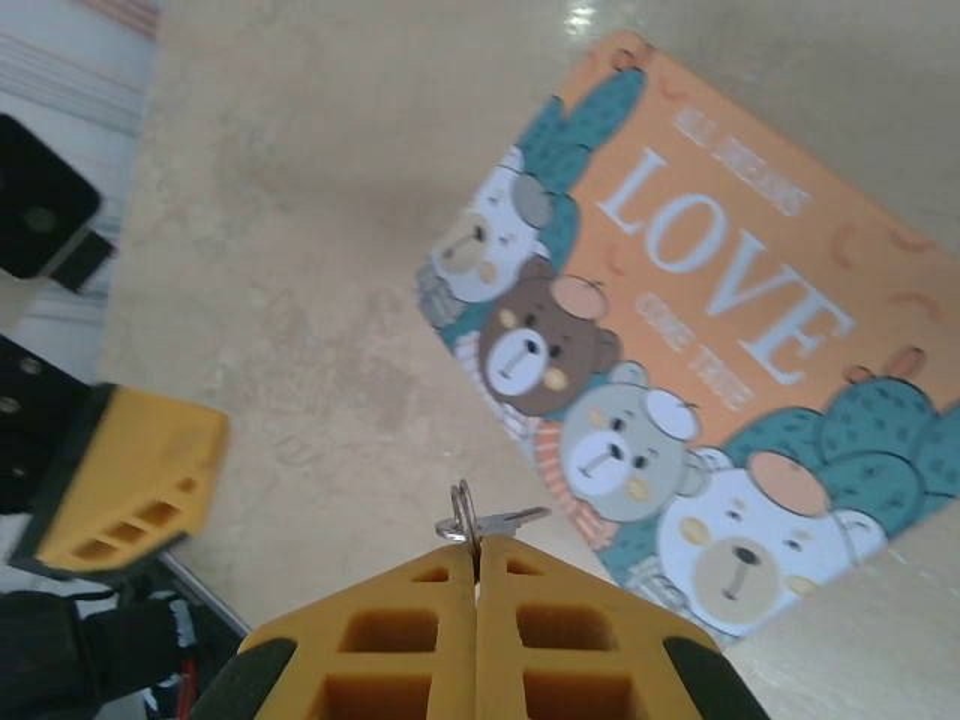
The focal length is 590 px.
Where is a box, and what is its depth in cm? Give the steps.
Pixel: (705, 332)
Edge pixels: (479, 190), (918, 522)
Size in the image = sqrt((918 - 479)**2 + (522 - 190)**2) = 550 px
True size ~ 17.4 cm
Distance = focal length * true size / size in the image = 590 * 17.4 / 550 = 18.7 cm
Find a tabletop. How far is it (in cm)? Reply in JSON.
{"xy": [300, 227], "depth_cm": 42.0}
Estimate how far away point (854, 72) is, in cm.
22.2
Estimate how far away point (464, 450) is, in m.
0.32
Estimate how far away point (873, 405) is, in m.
0.15
